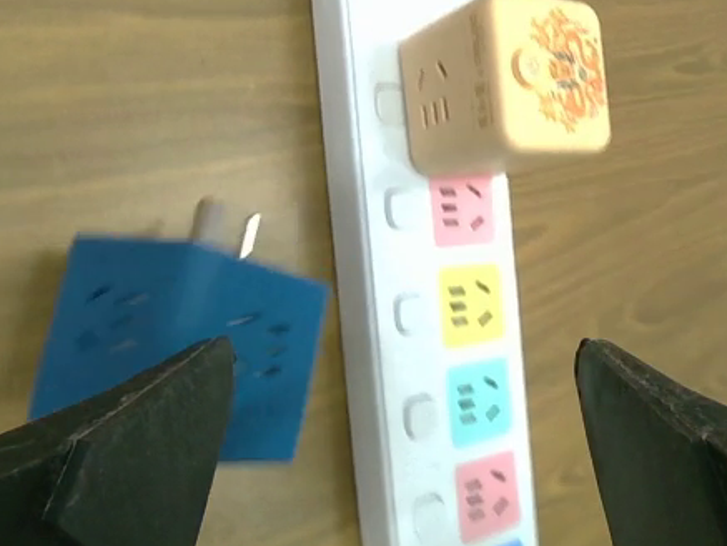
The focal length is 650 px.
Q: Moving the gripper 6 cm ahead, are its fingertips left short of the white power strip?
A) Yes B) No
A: A
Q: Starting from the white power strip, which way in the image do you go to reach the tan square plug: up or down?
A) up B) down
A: A
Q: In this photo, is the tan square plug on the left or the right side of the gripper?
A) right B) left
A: A
